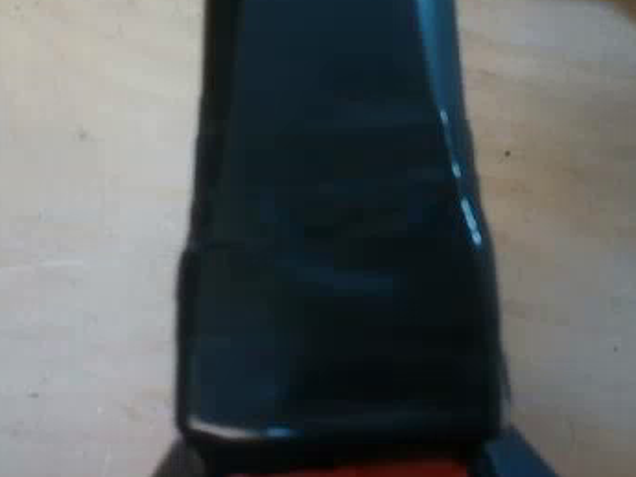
Query: Need to know the nearer one: the point at (518, 115) or the point at (273, 256).
Result: the point at (273, 256)
Query: Tell me which of the point at (325, 334) and the point at (603, 74) sits nearer to the lens.
Result: the point at (325, 334)
Query: Checking: how far is the point at (273, 256) from the black handle at (332, 135), in cm? A rough figure will do.
Result: approx. 1 cm
Query: What depth would a depth sensor at the camera report for the black handle at (332, 135), in cm? A rough figure will do.
Result: approx. 9 cm
Query: Along the viewing direction, how far away is the point at (542, 446), in cm? A rough figure will do.
Result: approx. 24 cm
Query: For this image, determine the depth of the point at (382, 28). Measure in cm. A rough figure will do.
Result: approx. 9 cm
Query: Checking: how far is the point at (576, 72) from my camera right now, in cm? A rough figure will do.
Result: approx. 26 cm
